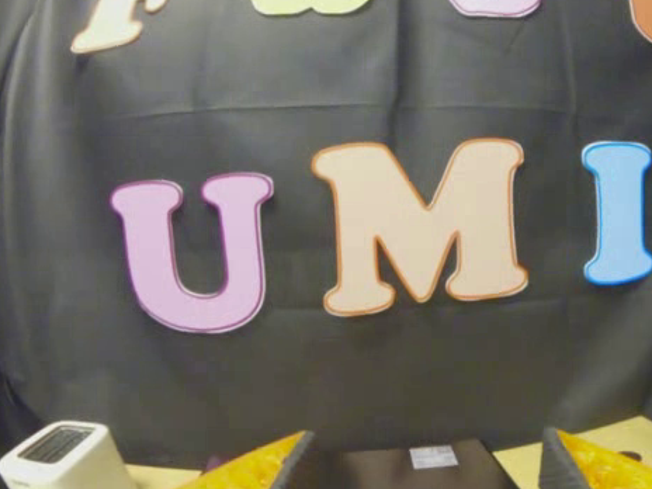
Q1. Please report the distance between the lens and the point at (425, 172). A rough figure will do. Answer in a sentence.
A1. Looking through the camera, the point at (425, 172) is about 76 cm away.

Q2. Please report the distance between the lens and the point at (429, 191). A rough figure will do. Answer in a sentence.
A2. Looking through the camera, the point at (429, 191) is about 76 cm away.

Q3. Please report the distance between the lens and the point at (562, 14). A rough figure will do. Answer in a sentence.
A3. Looking through the camera, the point at (562, 14) is about 74 cm away.

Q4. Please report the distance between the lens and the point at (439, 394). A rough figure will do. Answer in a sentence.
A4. Looking through the camera, the point at (439, 394) is about 76 cm away.

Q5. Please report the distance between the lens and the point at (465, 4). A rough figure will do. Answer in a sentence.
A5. Looking through the camera, the point at (465, 4) is about 76 cm away.

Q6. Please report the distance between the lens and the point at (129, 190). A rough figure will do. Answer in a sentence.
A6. Looking through the camera, the point at (129, 190) is about 79 cm away.

